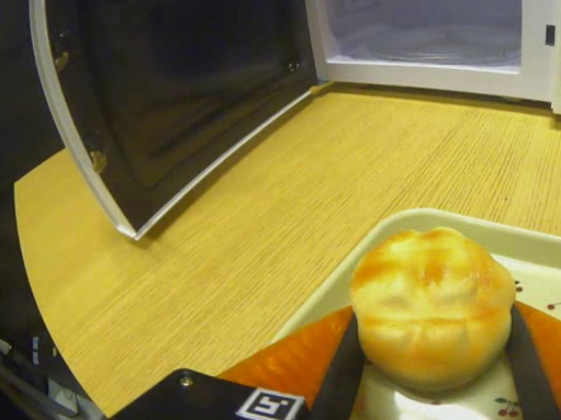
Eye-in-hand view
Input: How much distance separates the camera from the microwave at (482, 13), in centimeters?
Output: 25.3
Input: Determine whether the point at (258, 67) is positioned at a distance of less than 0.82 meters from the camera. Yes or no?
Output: yes
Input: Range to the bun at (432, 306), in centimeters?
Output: 11.2
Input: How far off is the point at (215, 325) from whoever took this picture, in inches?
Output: 8.7
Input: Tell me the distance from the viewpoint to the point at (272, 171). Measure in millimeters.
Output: 347
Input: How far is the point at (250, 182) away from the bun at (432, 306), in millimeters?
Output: 253
